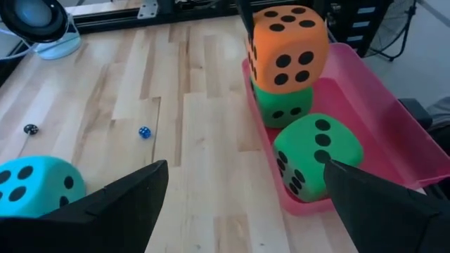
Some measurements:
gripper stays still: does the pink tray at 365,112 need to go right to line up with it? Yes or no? No.
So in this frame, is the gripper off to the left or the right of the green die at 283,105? left
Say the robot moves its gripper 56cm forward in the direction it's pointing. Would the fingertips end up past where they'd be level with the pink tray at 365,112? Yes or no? Yes.
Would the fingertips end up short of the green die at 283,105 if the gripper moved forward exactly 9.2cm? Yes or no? Yes.
